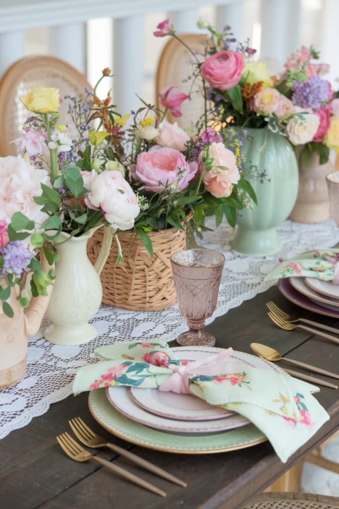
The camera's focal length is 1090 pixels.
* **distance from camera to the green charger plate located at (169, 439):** 1.58 m
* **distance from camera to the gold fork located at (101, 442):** 1.62 m
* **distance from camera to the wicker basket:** 2.06 m
